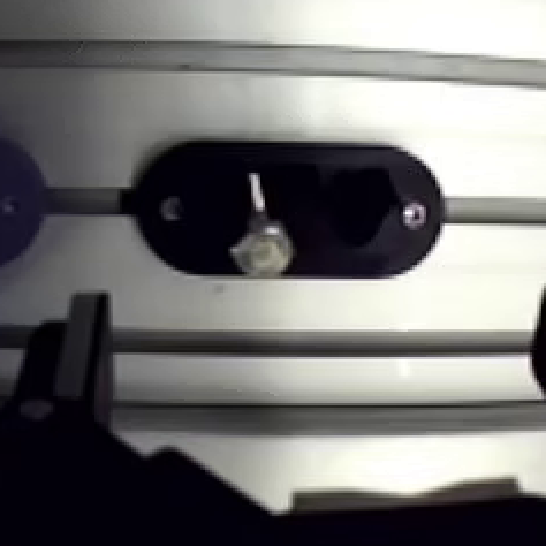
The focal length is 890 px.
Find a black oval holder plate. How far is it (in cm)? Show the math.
Pixel: (342, 190)
Opposite edges: (125, 206), (443, 213)
Size in the image = sqrt((443 - 125)**2 + (213 - 206)**2) = 318 px
Physical size ~ 10.8 cm
Depth = focal length * physical size / size in the image = 890 * 10.8 / 318 = 30.2 cm
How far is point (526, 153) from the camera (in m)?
0.298
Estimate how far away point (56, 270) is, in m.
0.308
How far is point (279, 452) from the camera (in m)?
0.309
